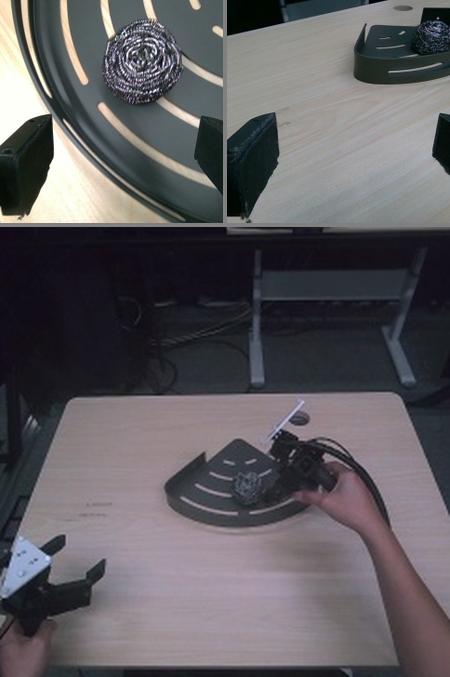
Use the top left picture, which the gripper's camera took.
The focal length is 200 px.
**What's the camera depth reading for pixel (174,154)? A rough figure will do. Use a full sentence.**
Seen from the camera, pixel (174,154) lies at a depth of 164 mm.

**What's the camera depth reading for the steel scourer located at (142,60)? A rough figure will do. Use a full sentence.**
Seen from the camera, the steel scourer located at (142,60) lies at a depth of 137 mm.

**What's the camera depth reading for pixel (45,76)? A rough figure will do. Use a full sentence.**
Seen from the camera, pixel (45,76) lies at a depth of 179 mm.

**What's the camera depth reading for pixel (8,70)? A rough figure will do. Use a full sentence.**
Seen from the camera, pixel (8,70) lies at a depth of 190 mm.

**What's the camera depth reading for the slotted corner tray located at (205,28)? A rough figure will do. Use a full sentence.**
Seen from the camera, the slotted corner tray located at (205,28) lies at a depth of 177 mm.

